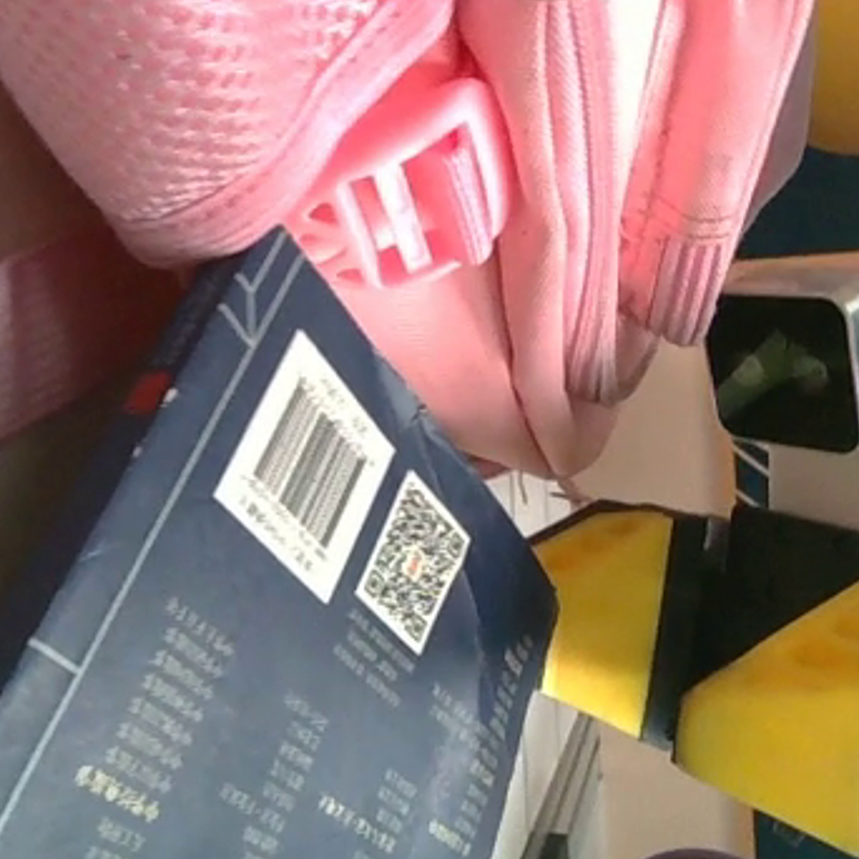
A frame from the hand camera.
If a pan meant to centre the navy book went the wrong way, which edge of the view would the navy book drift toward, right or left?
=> Left.
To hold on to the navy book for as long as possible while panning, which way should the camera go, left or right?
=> Left.
